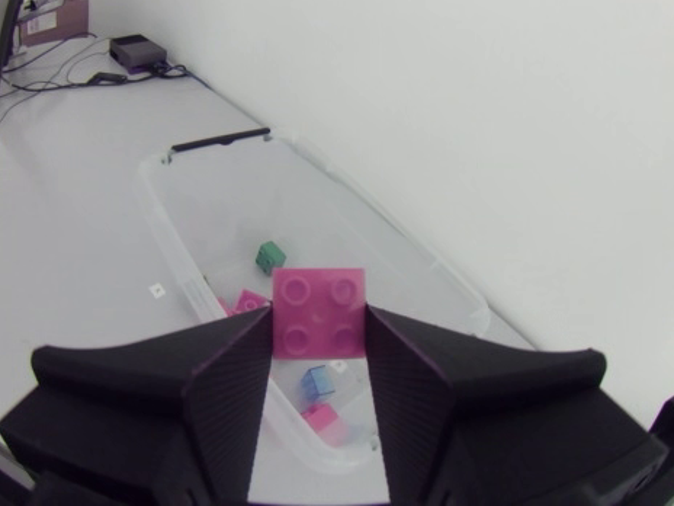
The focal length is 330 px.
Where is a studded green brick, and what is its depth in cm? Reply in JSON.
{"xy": [270, 258], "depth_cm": 38.3}
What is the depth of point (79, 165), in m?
0.455
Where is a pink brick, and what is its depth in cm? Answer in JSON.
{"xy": [318, 295], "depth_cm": 10.5}
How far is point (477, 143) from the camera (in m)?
0.425
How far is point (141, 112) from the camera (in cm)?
61.1
